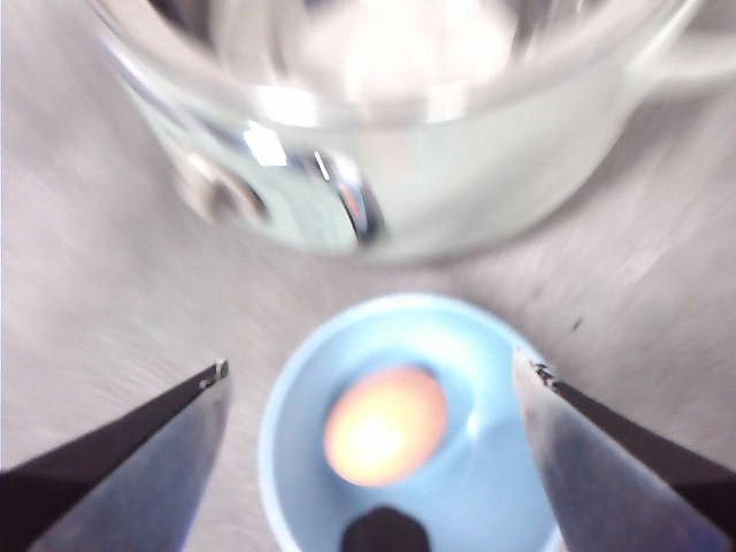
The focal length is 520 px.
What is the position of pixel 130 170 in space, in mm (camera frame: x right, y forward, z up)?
(-149, 315, 63)

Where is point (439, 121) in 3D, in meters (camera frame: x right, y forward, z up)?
(0.018, 0.151, 0.044)

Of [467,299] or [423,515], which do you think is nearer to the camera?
[423,515]

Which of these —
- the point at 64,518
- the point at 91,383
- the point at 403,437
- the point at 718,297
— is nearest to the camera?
the point at 64,518

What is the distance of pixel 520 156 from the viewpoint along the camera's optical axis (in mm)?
179

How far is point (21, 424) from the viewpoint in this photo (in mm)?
275

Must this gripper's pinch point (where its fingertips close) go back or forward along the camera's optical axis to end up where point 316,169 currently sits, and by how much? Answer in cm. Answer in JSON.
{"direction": "forward", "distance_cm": 3.7}

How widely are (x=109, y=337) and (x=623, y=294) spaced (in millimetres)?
272

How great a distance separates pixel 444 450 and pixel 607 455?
156 mm

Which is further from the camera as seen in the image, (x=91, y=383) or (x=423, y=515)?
(x=91, y=383)

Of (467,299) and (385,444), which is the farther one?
(467,299)

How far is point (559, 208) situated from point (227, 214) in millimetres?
173

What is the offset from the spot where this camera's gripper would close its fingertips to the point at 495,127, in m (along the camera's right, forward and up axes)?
(0.036, 0.025, 0.071)

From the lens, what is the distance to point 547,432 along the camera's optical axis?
114 millimetres

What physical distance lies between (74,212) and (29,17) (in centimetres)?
16.2

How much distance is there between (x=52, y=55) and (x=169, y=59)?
25.2cm

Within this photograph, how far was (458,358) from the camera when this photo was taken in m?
0.236

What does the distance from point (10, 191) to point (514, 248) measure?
0.304m

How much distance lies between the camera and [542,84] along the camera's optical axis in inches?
5.86

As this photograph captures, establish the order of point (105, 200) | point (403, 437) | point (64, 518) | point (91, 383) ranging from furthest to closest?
1. point (105, 200)
2. point (91, 383)
3. point (403, 437)
4. point (64, 518)

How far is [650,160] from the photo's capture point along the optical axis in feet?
0.923

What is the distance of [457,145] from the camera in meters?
0.162

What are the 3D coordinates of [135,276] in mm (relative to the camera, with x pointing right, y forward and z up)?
(-137, 294, -1)

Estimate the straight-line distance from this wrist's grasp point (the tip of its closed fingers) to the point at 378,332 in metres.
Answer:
0.092

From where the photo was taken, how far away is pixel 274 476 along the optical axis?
206 mm

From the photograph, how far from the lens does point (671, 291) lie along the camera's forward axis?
26.1 centimetres

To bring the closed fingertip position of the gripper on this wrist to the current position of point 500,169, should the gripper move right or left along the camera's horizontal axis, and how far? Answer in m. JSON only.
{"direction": "right", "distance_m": 0.043}
